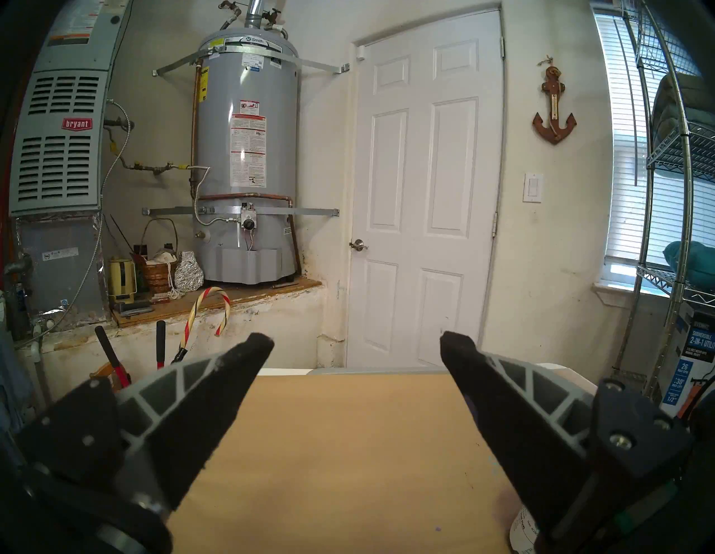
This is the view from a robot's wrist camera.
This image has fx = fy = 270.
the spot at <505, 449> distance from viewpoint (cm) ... 7
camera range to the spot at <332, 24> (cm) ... 149
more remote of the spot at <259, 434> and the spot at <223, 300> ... spot at <223, 300>
